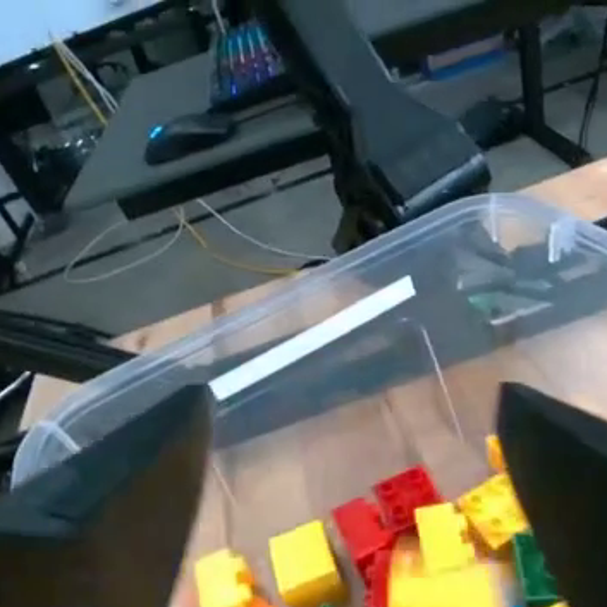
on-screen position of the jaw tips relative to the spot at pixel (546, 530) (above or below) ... above
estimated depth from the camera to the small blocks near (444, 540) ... 0.265 meters
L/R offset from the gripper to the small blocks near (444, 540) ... right 0.055 meters
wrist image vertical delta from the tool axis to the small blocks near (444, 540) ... down 0.141 meters
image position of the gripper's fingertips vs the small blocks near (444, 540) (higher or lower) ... higher
